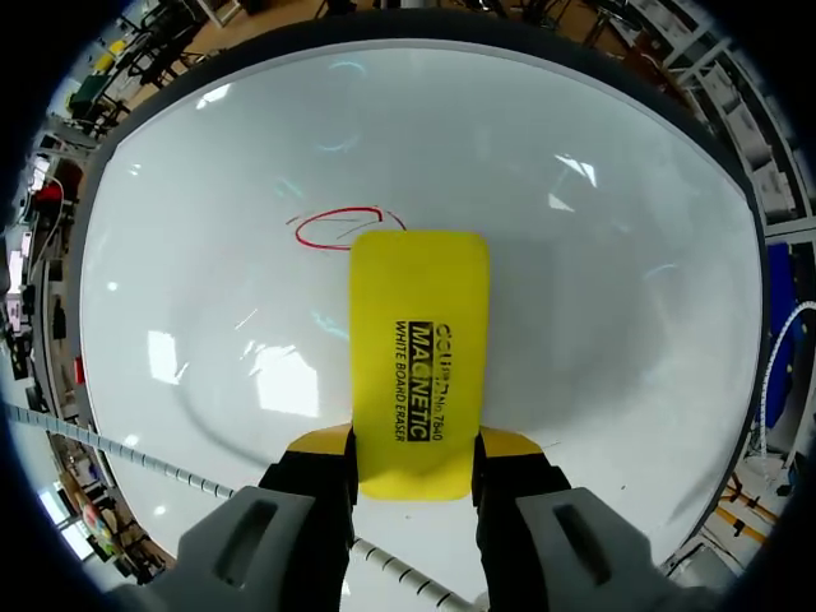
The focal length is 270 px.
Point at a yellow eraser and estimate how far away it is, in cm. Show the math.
Location: (417, 290)
Edge pixels: (351, 365), (483, 365)
Size in the image = 483 − 351 = 132 px
Actual size ≈ 4.3 cm
Depth = focal length × actual size ÷ size in the image = 270 × 4.3 ÷ 132 = 8.8 cm
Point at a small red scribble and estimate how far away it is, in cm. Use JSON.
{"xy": [352, 209], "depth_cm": 11.9}
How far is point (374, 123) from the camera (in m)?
0.118
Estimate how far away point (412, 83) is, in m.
0.116
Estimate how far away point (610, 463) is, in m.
0.118
